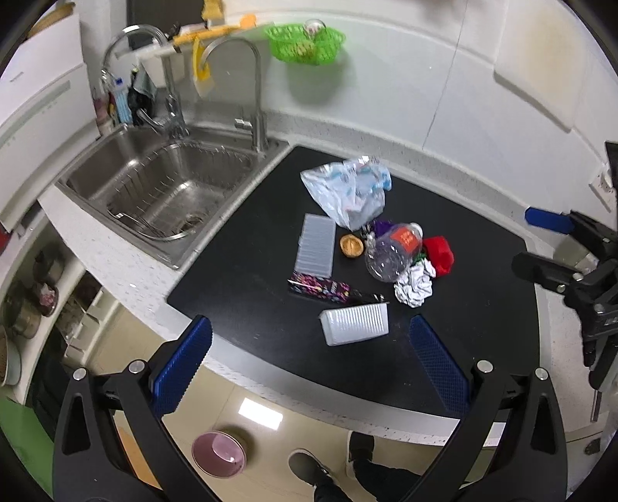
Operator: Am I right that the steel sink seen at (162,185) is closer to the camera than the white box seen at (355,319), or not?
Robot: No
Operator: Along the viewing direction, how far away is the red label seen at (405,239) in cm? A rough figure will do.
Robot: 29
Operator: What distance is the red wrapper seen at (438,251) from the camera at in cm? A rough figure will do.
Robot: 31
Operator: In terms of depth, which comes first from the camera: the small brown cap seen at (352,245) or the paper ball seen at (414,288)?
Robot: paper ball
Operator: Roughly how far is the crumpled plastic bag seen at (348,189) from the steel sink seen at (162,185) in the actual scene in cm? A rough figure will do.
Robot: 52
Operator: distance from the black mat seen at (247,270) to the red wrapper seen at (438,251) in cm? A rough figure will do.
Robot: 28
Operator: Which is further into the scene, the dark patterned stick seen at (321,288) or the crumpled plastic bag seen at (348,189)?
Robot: crumpled plastic bag
